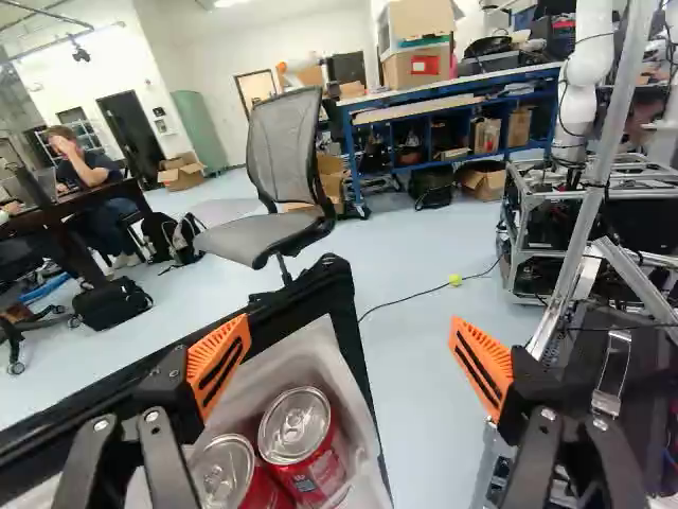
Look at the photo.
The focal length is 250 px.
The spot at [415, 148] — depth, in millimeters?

Around 2372 mm.

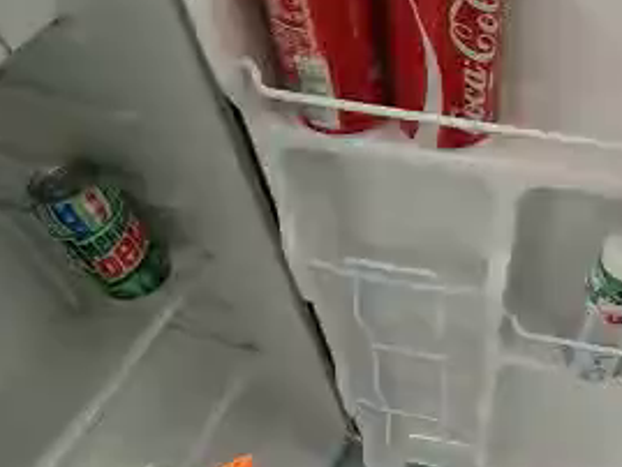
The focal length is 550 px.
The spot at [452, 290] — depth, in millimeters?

Around 387 mm.

